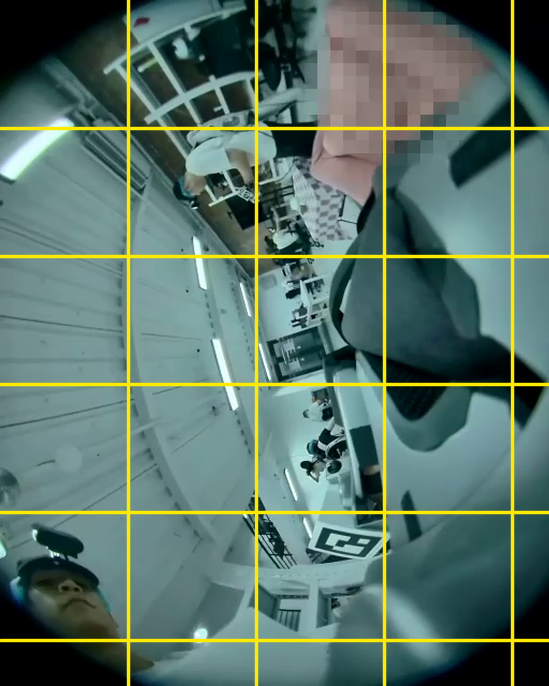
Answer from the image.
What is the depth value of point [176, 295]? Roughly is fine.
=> Around 2.5 meters
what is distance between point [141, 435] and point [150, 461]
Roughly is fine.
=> Around 0.3 meters
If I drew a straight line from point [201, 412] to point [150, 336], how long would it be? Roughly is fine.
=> Around 1.3 meters
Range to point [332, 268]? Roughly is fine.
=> Around 3.3 meters
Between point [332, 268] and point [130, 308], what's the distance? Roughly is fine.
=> Around 3.6 meters
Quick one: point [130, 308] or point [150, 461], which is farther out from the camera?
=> Point [130, 308]
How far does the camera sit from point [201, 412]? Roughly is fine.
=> Around 2.3 meters
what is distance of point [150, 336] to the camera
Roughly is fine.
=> Around 1.8 meters
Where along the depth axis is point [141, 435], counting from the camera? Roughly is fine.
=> Around 1.2 meters
